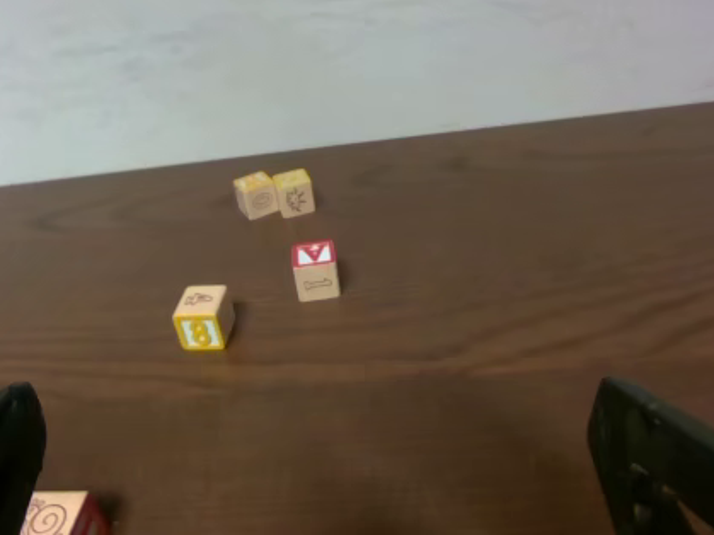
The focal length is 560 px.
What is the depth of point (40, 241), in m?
0.530
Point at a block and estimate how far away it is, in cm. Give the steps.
Pixel: (205, 307)
Endpoints: (204, 287), (204, 350)
Apparent size = 350 − 287 = 63 px
True size ≈ 4.1 cm
Depth = focal length × true size ÷ apparent size = 560 × 4.1 ÷ 63 = 36.4 cm
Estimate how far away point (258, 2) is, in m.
0.536
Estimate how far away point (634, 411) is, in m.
0.083
